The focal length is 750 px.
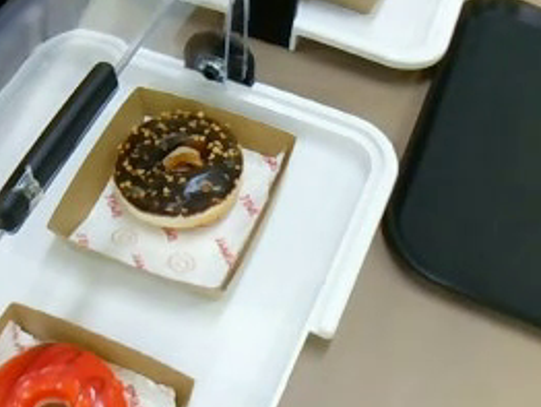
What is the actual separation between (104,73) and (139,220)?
0.653 feet

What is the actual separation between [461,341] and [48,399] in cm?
27.5

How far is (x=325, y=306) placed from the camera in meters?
0.479

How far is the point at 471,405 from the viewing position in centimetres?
46.9

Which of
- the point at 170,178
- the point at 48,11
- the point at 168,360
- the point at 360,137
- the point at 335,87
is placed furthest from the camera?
the point at 335,87

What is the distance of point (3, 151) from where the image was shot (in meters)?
0.321

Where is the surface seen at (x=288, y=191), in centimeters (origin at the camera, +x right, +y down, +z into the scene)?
(1.3, -0.9, 55.1)

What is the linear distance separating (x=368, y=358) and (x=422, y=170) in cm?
16.8

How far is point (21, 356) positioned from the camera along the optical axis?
1.393 feet

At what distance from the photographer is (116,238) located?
51.0 cm

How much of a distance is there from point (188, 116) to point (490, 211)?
0.786 ft

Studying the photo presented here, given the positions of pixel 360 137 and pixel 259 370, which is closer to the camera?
pixel 259 370

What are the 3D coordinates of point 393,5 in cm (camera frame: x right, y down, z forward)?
(11.7, -18.6, 68.3)

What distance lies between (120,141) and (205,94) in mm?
83

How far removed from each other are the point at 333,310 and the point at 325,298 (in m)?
0.011

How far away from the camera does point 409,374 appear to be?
18.82 inches

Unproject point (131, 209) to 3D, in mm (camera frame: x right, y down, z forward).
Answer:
(-95, 4, 505)

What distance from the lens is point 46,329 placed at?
1.466 ft

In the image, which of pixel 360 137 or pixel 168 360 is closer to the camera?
pixel 168 360

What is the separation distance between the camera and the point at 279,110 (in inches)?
22.57

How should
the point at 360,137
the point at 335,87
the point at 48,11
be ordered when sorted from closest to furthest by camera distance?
the point at 48,11 → the point at 360,137 → the point at 335,87

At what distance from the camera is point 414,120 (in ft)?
1.995

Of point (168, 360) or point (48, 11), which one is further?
point (168, 360)
